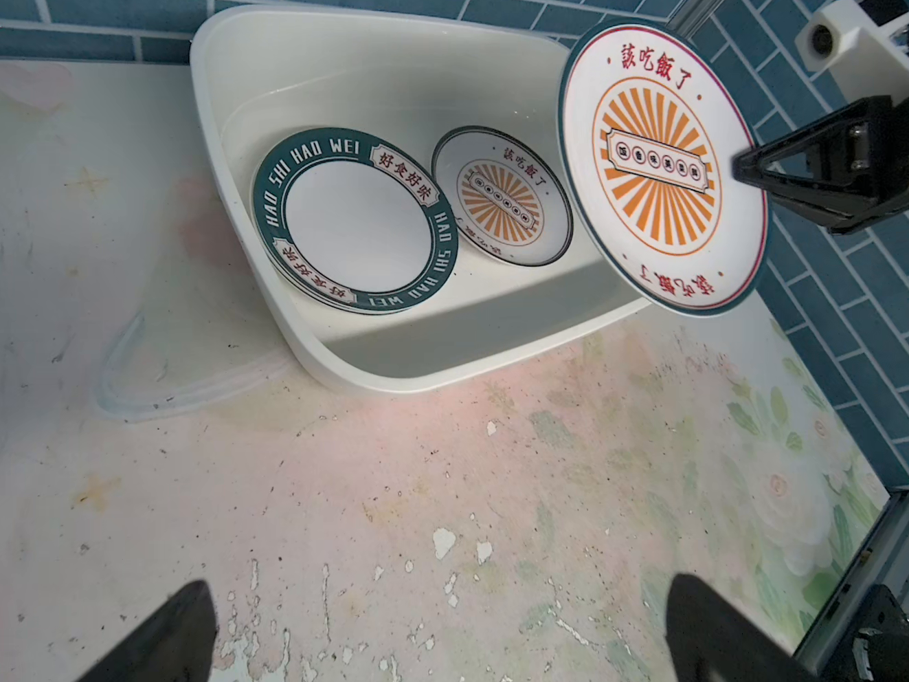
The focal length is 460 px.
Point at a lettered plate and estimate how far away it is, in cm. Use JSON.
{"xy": [356, 218], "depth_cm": 41.0}
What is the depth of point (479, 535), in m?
0.36
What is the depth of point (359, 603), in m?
0.31
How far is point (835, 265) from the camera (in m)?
0.66
